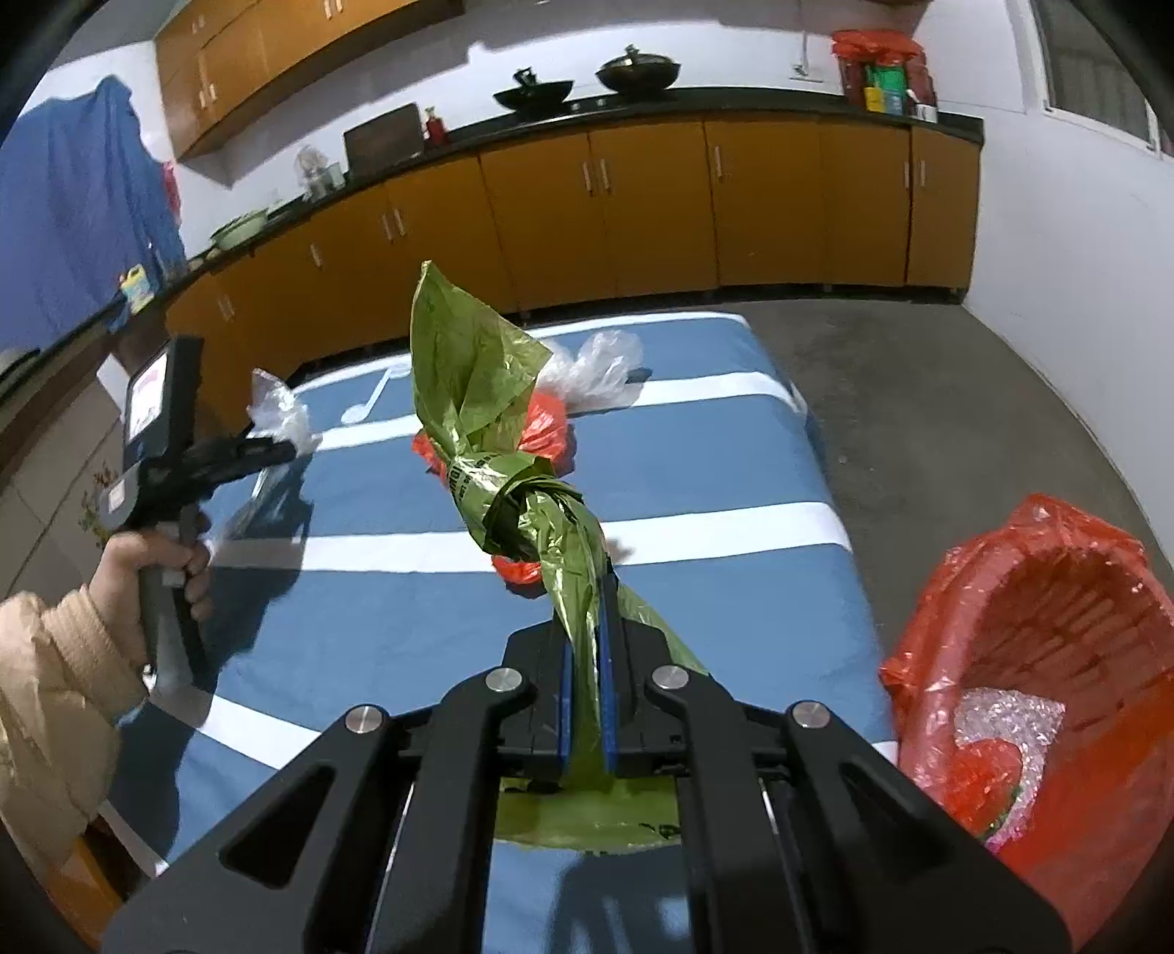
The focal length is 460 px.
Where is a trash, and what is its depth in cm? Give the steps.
Position in the image: (588, 379)
Edge pixels: (584, 342), (596, 407)
Size in pixels = √((596 − 584)² + (407 − 342)²) = 66 px
Physical size ≈ 4.8 cm
Depth = focal length × physical size / size in pixels = 460 × 4.8 / 66 = 33.5 cm
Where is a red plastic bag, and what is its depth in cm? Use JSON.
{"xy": [544, 435], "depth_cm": 27.3}
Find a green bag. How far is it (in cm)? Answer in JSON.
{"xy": [475, 365], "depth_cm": 12.7}
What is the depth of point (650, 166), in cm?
122.9
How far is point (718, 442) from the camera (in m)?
0.269
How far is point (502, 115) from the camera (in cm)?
150.2
